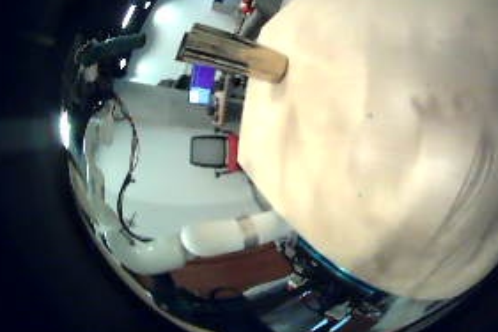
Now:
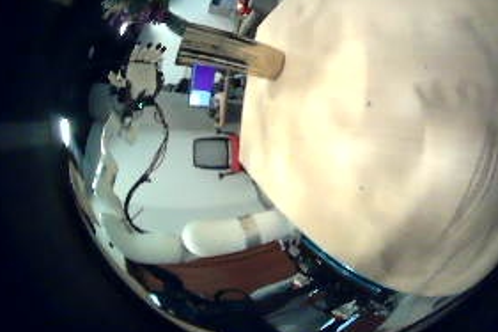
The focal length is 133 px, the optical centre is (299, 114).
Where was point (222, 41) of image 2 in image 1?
[222, 42]
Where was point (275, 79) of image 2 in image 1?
[277, 82]
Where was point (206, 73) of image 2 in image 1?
[206, 71]
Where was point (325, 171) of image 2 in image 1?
[324, 176]
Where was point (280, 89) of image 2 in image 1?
[283, 93]
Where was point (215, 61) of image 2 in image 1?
[215, 62]
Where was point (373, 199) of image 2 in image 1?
[369, 205]
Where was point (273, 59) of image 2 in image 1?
[276, 62]
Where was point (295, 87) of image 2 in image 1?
[296, 93]
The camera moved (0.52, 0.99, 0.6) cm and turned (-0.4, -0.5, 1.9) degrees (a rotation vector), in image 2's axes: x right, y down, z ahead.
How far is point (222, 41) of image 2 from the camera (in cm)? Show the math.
In image 1: (222, 42)
Lens distortion: too large to triangulate
Depth by eye ≈ 27.0 cm
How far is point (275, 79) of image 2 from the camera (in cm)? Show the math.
In image 1: (277, 82)
Lens distortion: small
Corrected for the turn = (277, 82) rotated by (0.4, 0.5, -1.9) degrees = (277, 82)
Disparity in y = 82 - 79 = 3 px, too small to triangulate
Depth by eye ≈ 41.0 cm
